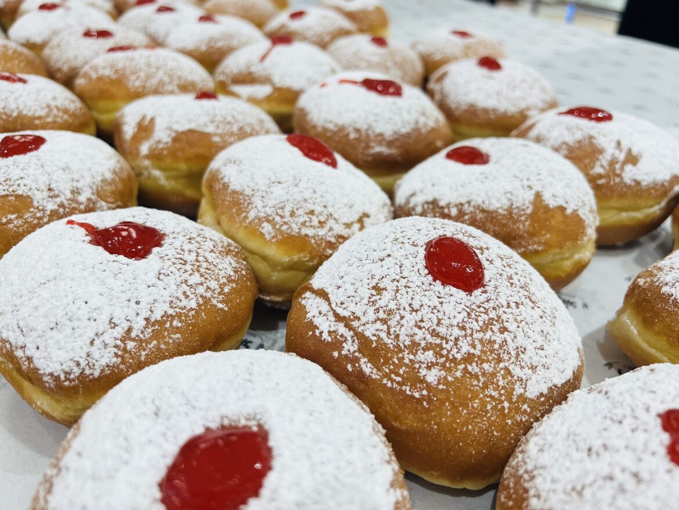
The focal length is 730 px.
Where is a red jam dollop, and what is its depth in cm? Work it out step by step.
Position in the image: (124, 238)
Edge pixels: (66, 223), (162, 243)
Size in the image = √((162 − 66)² + (243 − 223)²) = 98 px
Actual size ≈ 3.1 cm
Distance = focal length × actual size / size in the image = 730 × 3.1 / 98 = 23.1 cm
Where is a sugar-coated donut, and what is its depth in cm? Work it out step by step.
Position in the image: (440, 343)
Edge pixels: (326, 262), (544, 415)
Size in the image = √((544 − 326)² + (415 − 262)²) = 266 px
Actual size ≈ 7.8 cm
Distance = focal length × actual size / size in the image = 730 × 7.8 / 266 = 21.4 cm
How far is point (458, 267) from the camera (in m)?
0.222
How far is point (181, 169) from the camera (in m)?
0.311
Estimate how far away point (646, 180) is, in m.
0.307
